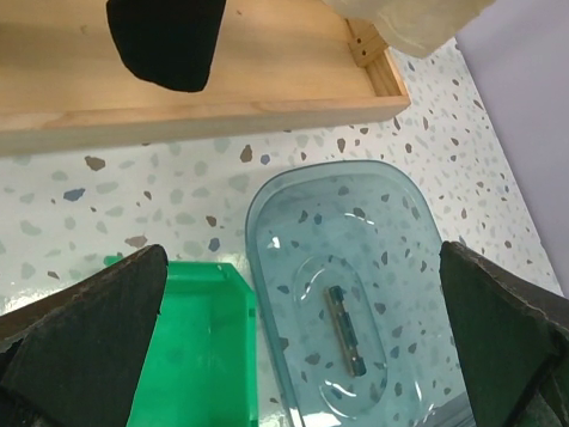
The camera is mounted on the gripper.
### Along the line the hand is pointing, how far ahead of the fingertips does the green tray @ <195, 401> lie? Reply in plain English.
The remaining forward travel before the fingers are even with the green tray @ <195, 401> is 4.7 centimeters.

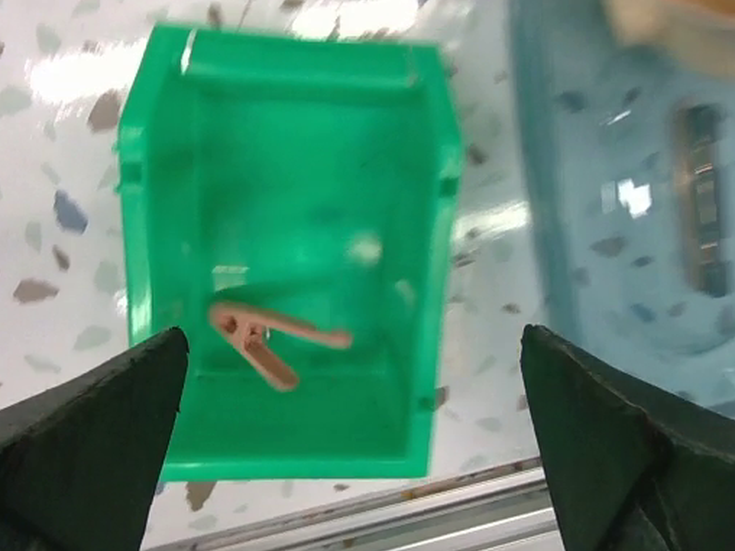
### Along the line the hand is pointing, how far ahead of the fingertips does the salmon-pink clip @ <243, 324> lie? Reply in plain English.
The remaining forward travel before the fingers are even with the salmon-pink clip @ <243, 324> is 7.2 centimeters.

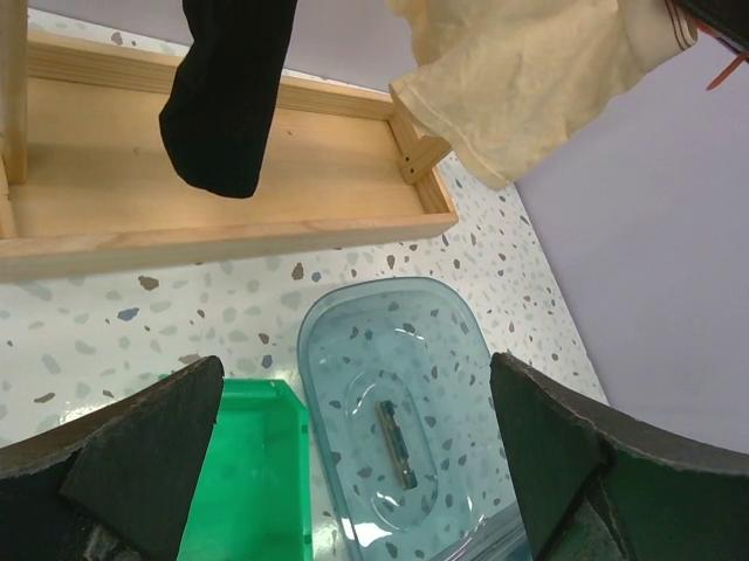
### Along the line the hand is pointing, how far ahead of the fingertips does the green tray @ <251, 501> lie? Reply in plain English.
The remaining forward travel before the fingers are even with the green tray @ <251, 501> is 5.3 centimeters.

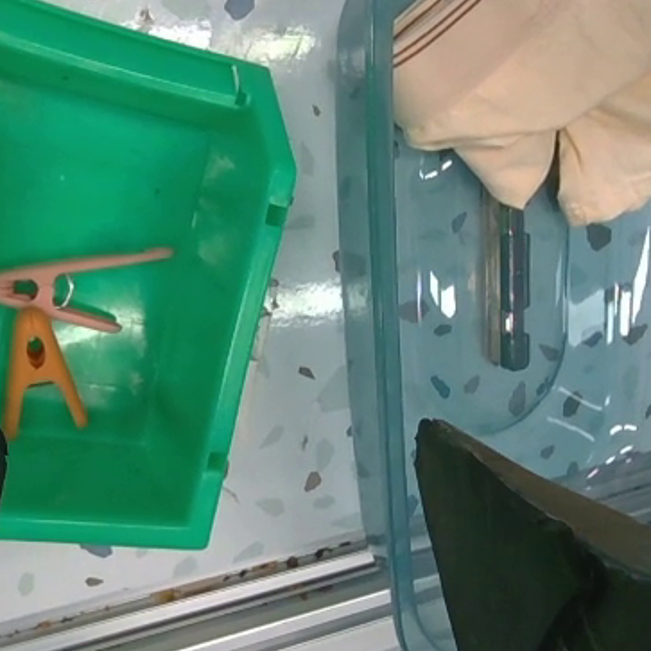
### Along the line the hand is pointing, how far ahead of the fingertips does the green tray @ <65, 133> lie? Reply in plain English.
The remaining forward travel before the fingers are even with the green tray @ <65, 133> is 16.3 centimeters.

